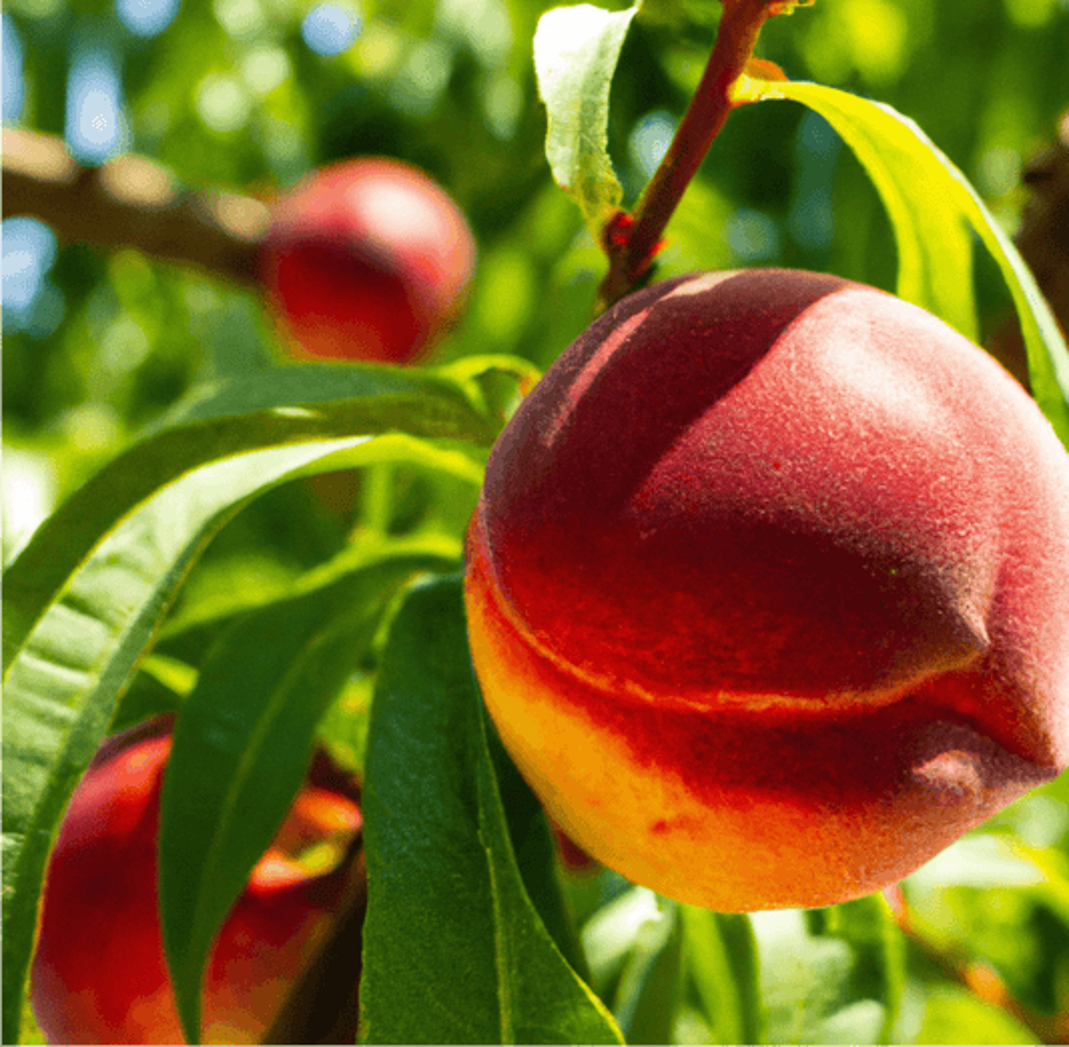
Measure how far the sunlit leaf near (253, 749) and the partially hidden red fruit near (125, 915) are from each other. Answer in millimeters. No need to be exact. 38 mm
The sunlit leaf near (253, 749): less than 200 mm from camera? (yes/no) no
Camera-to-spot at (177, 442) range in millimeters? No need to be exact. 277 mm
